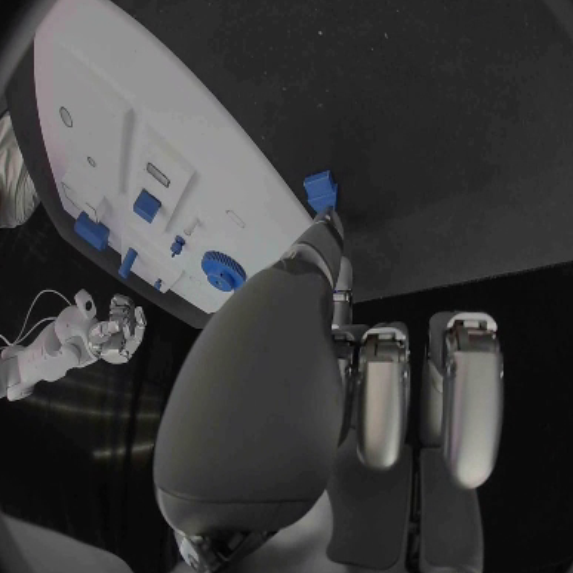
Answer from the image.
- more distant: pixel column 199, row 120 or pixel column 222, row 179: pixel column 222, row 179
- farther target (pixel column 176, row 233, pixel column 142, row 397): pixel column 142, row 397
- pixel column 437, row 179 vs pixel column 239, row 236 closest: pixel column 437, row 179
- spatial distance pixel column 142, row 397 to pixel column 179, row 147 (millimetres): 1317
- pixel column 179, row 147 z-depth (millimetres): 132
